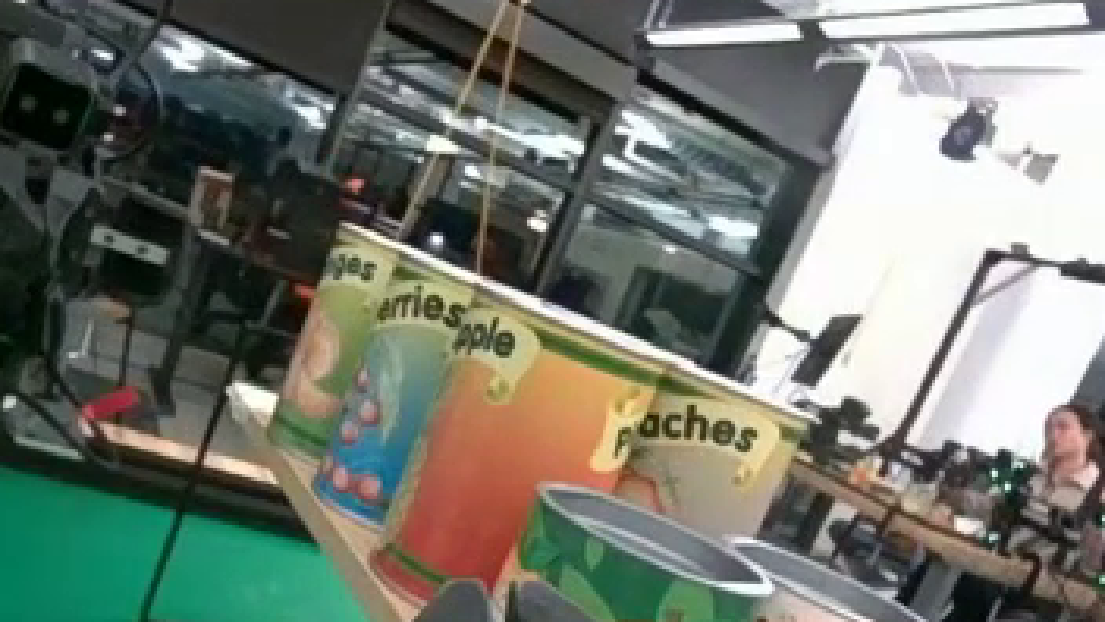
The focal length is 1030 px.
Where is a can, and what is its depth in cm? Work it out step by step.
Pixel: (334, 340)
Edges: (291, 451), (372, 233)
Size in the image = √((372 − 291)² + (451 − 233)²) = 233 px
Physical size ≈ 10.1 cm
Depth = focal length × physical size ÷ size in the image = 1030 × 10.1 ÷ 233 = 44.6 cm
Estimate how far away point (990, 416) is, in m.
4.173
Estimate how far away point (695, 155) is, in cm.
525.2
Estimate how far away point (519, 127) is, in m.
5.092
